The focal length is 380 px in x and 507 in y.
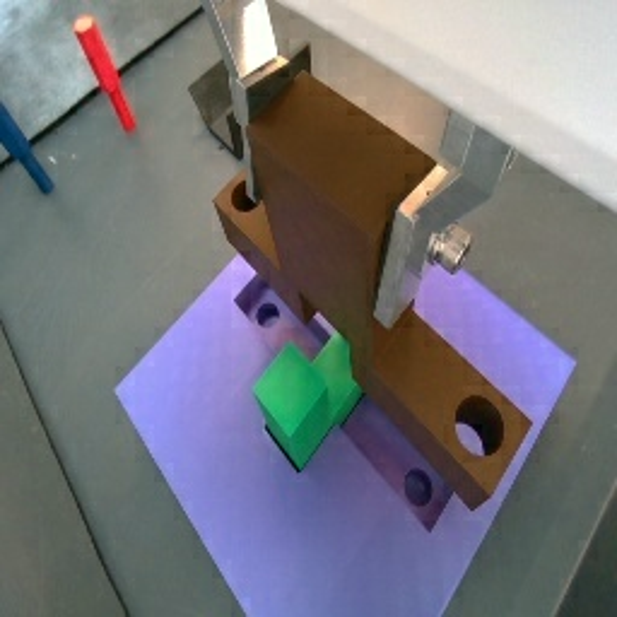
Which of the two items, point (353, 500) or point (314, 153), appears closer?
point (314, 153)

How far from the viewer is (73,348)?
0.361 meters

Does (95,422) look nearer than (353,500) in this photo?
No

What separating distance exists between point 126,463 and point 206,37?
453 millimetres

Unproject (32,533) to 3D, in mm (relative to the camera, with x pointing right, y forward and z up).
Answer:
(-191, 266, -119)

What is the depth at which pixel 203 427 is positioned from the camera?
26.0cm

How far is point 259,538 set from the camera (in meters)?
0.230

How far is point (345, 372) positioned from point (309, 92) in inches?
5.66

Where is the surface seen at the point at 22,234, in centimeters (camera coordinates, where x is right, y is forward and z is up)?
(-31.8, 42.6, 6.5)

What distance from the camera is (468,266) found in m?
0.349

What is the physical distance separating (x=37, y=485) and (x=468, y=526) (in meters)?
0.310

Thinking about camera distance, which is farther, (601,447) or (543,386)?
(601,447)

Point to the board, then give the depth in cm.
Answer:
(194, 422), 26.2 cm

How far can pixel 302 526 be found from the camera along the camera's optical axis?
0.230 meters

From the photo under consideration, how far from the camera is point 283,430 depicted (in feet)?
0.656

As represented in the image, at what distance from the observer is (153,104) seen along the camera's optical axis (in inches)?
19.39

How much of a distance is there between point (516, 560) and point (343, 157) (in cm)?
24.7

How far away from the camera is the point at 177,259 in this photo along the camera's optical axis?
389 mm
